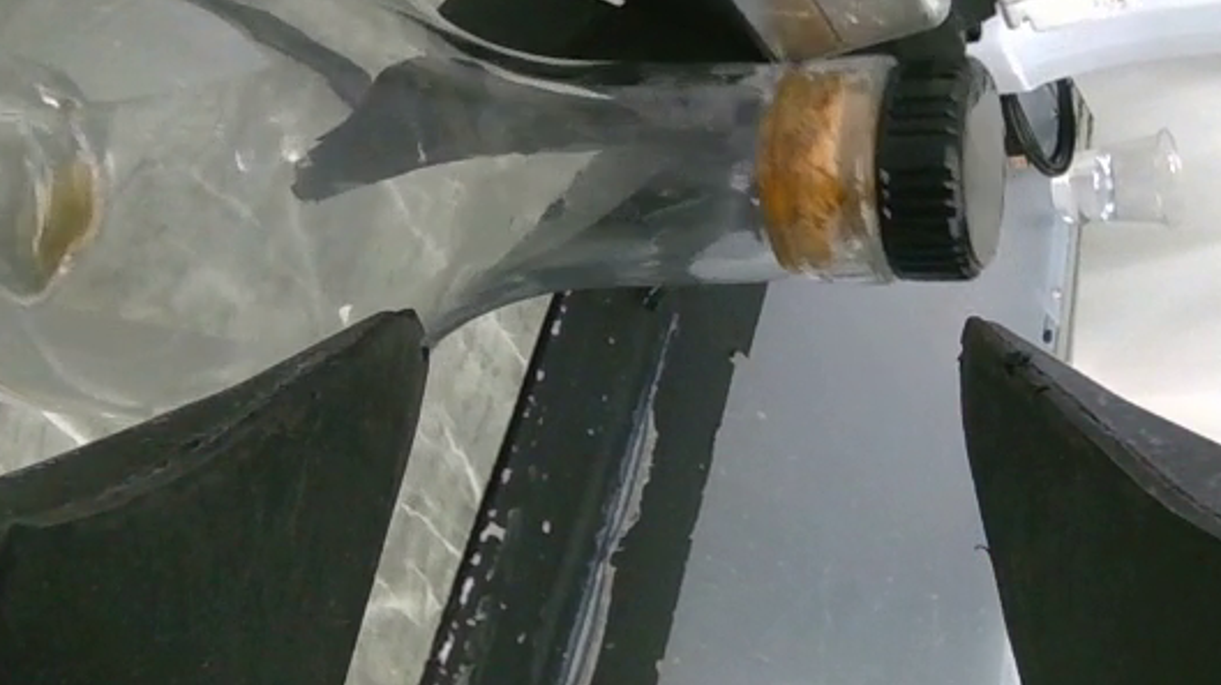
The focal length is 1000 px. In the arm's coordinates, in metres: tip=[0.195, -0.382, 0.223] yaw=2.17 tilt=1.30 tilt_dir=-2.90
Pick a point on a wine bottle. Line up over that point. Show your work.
Wine bottle: at (518, 155)
Where the gripper would land: (117, 387)
Error right in the image ≈ -0.017 m, ignoring height (the point only appears right of the landing spot because of the viewpoint)
Error up in the image ≈ 0.028 m
Image right, in the arm's axes = (cos(yaw), sin(yaw)) = (cos(2.17), sin(2.17)) = (-0.564, 0.826)
Image up, in the arm's axes = (-sin(yaw), cos(yaw)) = (-0.826, -0.564)
Move = error right × image right + error up × image up = -0.017 × (-0.564, 0.826) + 0.028 × (-0.826, -0.564) = (-0.014, -0.030) m
Target = tip + move = (0.195, -0.382) + (-0.014, -0.030) = (0.181, -0.412) m
Distance to move = √((-0.014)² + (-0.030)²) = 0.033 m
Lined up before the move (within 0.02 m)? 0.033 ≥ 0.02, so no
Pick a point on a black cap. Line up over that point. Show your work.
Black cap: at (935, 171)
Where the gripper would land: (117, 387)
Error right in the image ≈ -0.005 m, ignoring height (the point only appears right of the landing spot because of the viewpoint)
Error up in the image ≈ 0.017 m
Image right, in the arm's axes = (cos(yaw), sin(yaw)) = (cos(2.17), sin(2.17)) = (-0.564, 0.826)
Image up, in the arm's axes = (-sin(yaw), cos(yaw)) = (-0.826, -0.564)
Move = error right × image right + error up × image up = -0.005 × (-0.564, 0.826) + 0.017 × (-0.826, -0.564) = (-0.011, -0.014) m
Target = tip + move = (0.195, -0.382) + (-0.011, -0.014) = (0.184, -0.396) m
Distance to move = √((-0.011)² + (-0.014)²) = 0.018 m
Lined up before the move (within 0.02 m)? 0.018 < 0.02, so yes
